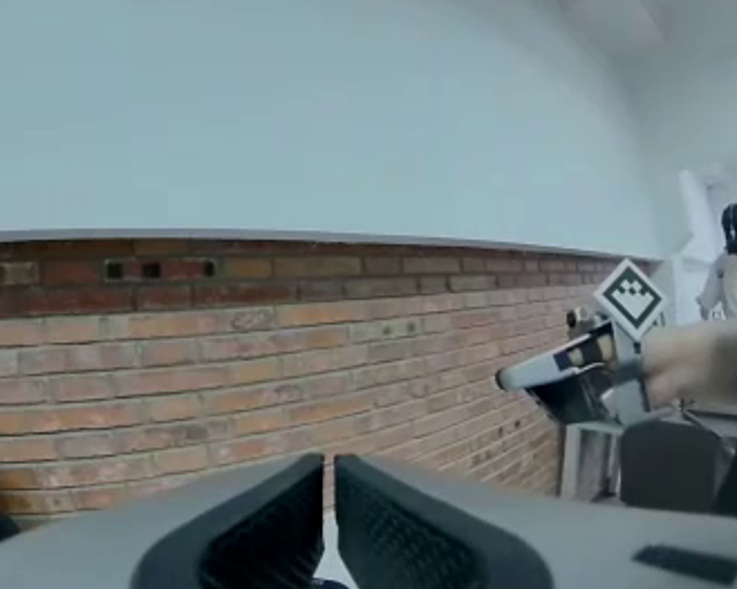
For pixel (x=386, y=97) and pixel (x=460, y=52), whose distance to the camera is larger?
pixel (x=460, y=52)
Along the camera's optical axis, how much farther is pixel (x=532, y=23) than pixel (x=52, y=388)? In cm, please.
90.9
At what distance from the camera does pixel (x=207, y=52) appear? In cm, please.
54.7
Tell me the distance from the camera to pixel (x=63, y=222). In cm, please.
40.6
Find the depth of pixel (x=511, y=66). In cm, please.
117.6
